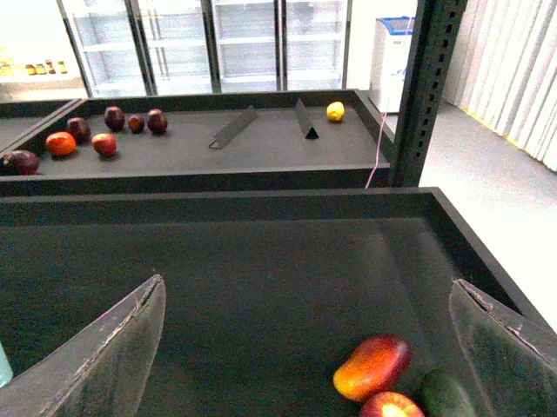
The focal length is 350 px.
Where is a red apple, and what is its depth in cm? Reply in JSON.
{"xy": [105, 143], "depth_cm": 110.8}
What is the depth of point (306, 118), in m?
1.26
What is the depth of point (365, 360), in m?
0.46
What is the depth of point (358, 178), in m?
0.88
